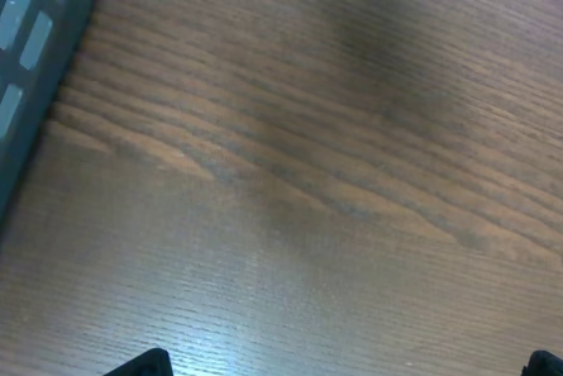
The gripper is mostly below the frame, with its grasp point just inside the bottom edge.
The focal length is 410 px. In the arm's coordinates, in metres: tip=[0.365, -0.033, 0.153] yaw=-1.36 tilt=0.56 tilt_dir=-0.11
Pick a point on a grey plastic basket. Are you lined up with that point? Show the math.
Grey plastic basket: pixel (5, 38)
Spot straight below the gripper: (292, 300)
Gap right in the picture ≈ -0.124 m
Gap up in the picture ≈ 0.114 m
Picture right, in the arm's axes = (cos(yaw), sin(yaw)) = (cos(-1.36), sin(-1.36)) = (0.209, -0.978)
Picture up, in the arm's axes = (-sin(yaw), cos(yaw)) = (0.978, 0.209)
Move = gap right × picture right + gap up × picture up = -0.124 × (0.209, -0.978) + 0.114 × (0.978, 0.209) = (0.086, 0.145) m
Goal = tip + move = (0.365, -0.033) + (0.086, 0.145) = (0.451, 0.112) m
Distance to move = √(0.086² + 0.145²) = 0.169 m
Lined up (within 0.02 m)? 0.169 ≥ 0.02, so no
